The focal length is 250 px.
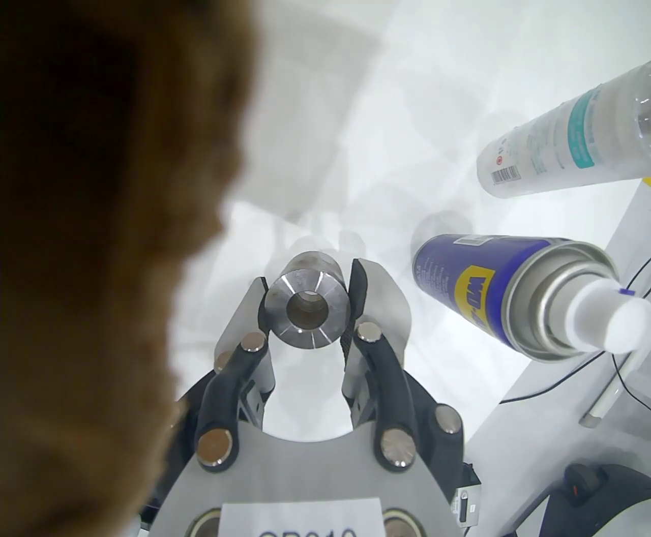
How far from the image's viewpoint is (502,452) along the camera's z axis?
0.833m

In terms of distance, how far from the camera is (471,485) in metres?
0.805

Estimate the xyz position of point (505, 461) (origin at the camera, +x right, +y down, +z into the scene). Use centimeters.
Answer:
(71.5, 68.7, 84.0)

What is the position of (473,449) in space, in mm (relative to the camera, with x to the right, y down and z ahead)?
(579, 624, 834)

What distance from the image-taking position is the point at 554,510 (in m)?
0.806

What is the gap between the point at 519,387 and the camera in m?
0.787

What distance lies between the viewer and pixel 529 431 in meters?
0.815

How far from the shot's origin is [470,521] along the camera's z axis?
0.839 meters

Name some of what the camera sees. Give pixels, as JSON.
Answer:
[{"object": "white plastic bottle", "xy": [560, 138]}, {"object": "short bored steel cylinder", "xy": [307, 309]}, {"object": "blue spray can", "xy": [488, 291]}]

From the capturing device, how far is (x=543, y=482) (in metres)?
0.855

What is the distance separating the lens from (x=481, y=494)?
2.858 feet
